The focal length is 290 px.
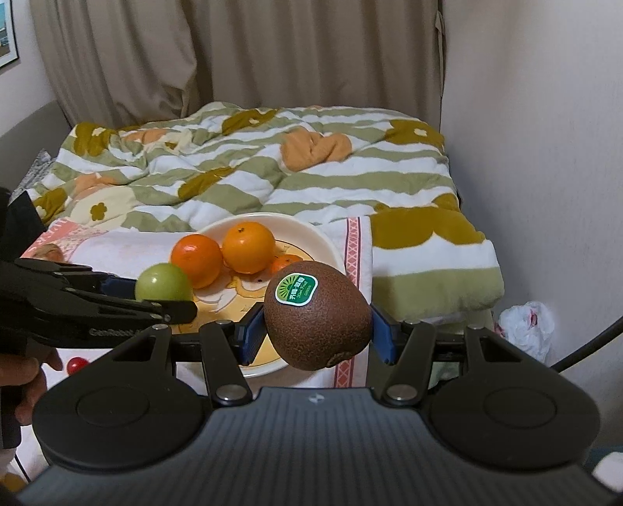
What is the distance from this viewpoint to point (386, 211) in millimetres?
565

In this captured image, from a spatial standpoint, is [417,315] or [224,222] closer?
[224,222]

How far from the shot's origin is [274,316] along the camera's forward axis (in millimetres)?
120

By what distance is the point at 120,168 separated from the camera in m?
0.899

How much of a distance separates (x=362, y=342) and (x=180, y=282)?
6.44 inches

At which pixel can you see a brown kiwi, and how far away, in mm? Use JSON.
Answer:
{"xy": [317, 315], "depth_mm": 114}

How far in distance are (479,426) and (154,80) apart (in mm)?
1597

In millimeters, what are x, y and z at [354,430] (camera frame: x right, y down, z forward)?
(7, 36, 46)

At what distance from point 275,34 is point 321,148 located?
2.318ft

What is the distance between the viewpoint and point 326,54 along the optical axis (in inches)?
43.94

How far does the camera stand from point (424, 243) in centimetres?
44.8

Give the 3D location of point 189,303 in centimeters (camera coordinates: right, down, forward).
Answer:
(-9.7, 4.9, 20.6)

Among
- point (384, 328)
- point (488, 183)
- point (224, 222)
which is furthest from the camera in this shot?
point (488, 183)

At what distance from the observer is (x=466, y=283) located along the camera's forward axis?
40.7cm

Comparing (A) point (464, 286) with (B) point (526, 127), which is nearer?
(A) point (464, 286)

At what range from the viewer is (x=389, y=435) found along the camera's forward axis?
0.044m

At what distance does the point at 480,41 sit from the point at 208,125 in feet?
3.471

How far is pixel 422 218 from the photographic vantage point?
0.488 m
